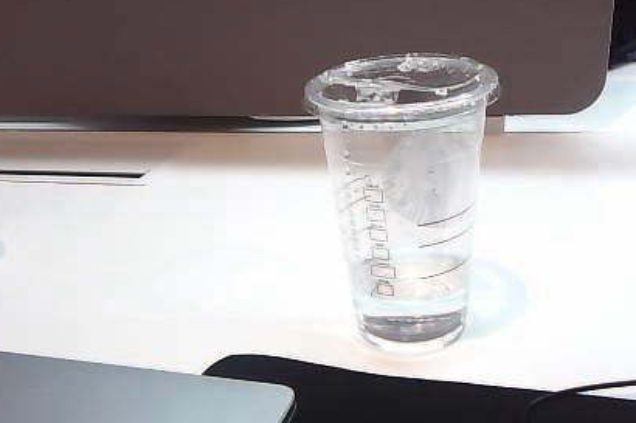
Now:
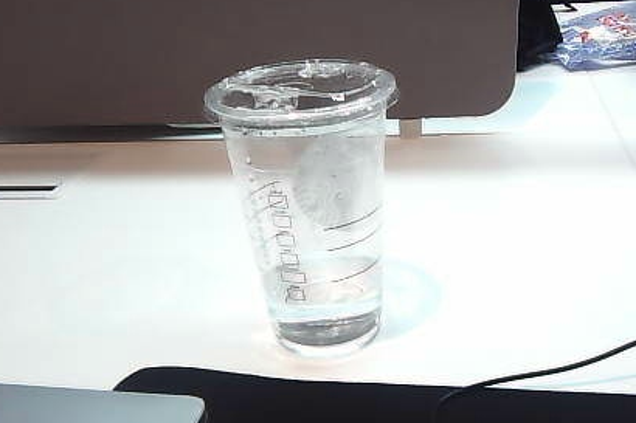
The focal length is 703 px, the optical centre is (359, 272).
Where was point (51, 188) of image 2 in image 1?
[139, 175]
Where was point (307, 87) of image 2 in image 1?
[408, 81]
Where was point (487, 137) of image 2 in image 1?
[575, 136]
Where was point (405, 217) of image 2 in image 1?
[488, 216]
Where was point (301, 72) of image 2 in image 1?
[400, 66]
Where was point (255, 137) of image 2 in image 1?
[354, 130]
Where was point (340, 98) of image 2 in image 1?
[443, 93]
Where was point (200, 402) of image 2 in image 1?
[290, 391]
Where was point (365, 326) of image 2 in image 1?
[450, 324]
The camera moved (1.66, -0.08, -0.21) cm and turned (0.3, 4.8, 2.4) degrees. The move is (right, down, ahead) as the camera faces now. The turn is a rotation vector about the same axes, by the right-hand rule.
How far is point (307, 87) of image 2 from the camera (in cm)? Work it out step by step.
In image 1: (408, 81)
Lens distortion: small
Without the rotation = (408, 81) rotated by (-0.3, -4.8, -2.4) degrees = (341, 85)
Shift in x = 341 - 307 = 34 px
Pixels from centre = 341 - 359 = -18 px
Depth = (focal length * move right - pixels from centre * move ahead) / shift = (703 * 1.66 - (-18) * (-0.21)) / 34 = (1166.98 - 3.78) / 34 = 1163.2 / 34 = 34.2 cm
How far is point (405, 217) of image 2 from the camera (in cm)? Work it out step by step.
In image 1: (488, 216)
Lens distortion: small
Without the rotation = (488, 216) rotated by (-0.3, -4.8, -2.4) degrees = (426, 216)
Shift in x = 426 - 405 = 21 px
Pixels from centre = 426 - 359 = 67 px
Depth = (focal length * move right - pixels from centre * move ahead) / shift = (703 * 1.66 - 67 * (-0.21)) / 21 = (1166.98 - (-14.07)) / 21 = 1181.05 / 21 = 56.2 cm
